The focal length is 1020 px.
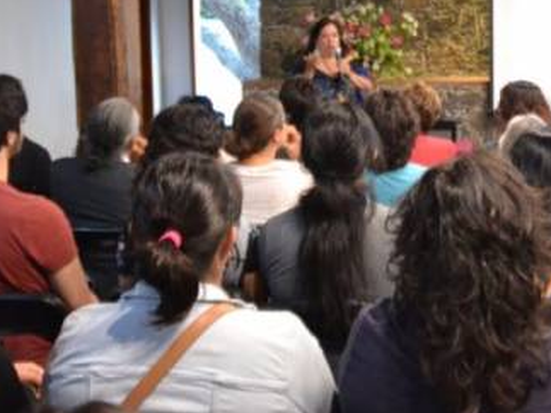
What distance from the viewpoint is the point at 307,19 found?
809 centimetres

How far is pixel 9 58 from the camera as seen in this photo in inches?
288

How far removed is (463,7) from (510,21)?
0.54m

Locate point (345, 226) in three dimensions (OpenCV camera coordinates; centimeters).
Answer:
(17, 5, 245)

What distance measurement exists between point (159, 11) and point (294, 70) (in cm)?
254

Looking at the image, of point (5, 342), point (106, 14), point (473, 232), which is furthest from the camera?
point (106, 14)

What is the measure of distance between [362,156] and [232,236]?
62 cm

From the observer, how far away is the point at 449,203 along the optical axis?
1.61m

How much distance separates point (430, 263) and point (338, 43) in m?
4.73

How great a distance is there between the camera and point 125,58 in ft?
15.6

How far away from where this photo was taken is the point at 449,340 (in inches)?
61.4

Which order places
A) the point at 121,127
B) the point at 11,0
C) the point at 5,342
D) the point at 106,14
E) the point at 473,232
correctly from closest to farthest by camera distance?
1. the point at 473,232
2. the point at 5,342
3. the point at 121,127
4. the point at 106,14
5. the point at 11,0

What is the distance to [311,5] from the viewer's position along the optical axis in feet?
28.8

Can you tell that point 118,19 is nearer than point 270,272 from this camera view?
No

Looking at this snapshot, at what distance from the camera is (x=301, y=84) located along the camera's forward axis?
14.5 feet

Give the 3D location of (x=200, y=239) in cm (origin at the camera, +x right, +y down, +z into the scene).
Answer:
(-13, 6, 188)

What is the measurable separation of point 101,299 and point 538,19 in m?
5.88

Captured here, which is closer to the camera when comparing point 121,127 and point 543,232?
point 543,232

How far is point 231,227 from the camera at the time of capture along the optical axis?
193cm

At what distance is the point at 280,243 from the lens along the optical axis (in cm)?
251

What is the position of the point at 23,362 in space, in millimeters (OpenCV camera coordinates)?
(-563, 349, 2391)

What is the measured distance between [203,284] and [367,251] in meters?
0.70

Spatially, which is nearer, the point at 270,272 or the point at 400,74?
the point at 270,272
